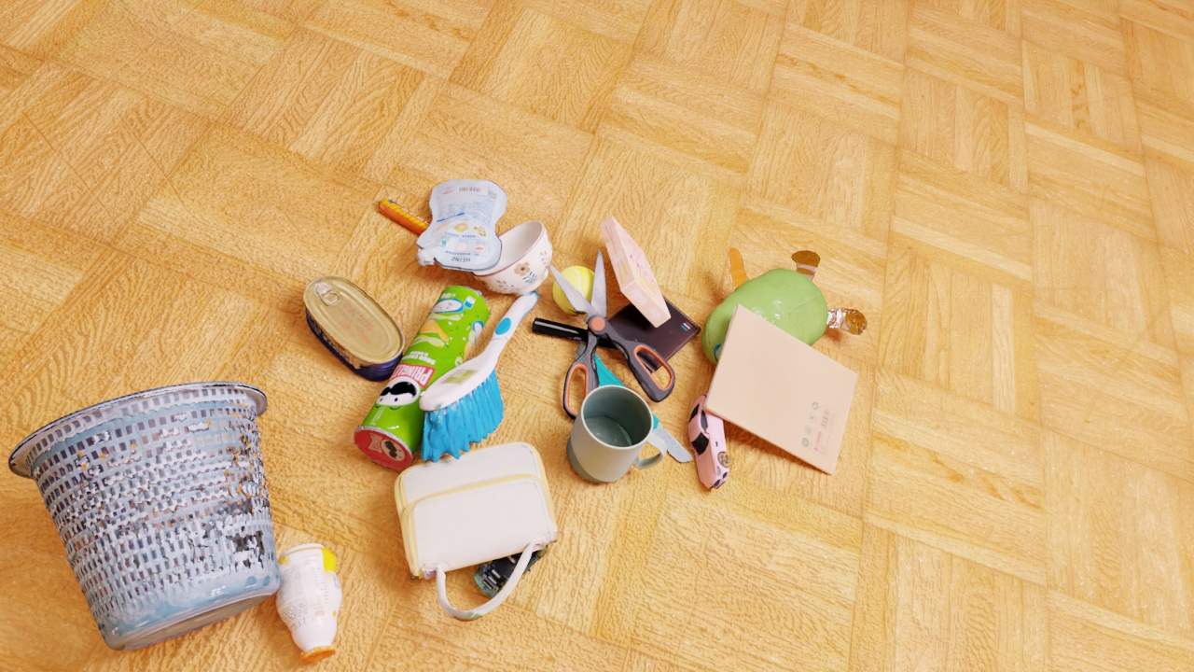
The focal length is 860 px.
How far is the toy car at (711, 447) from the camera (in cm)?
106.1
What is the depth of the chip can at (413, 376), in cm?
101.3
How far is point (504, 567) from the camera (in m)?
0.91
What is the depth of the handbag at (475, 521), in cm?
90.2
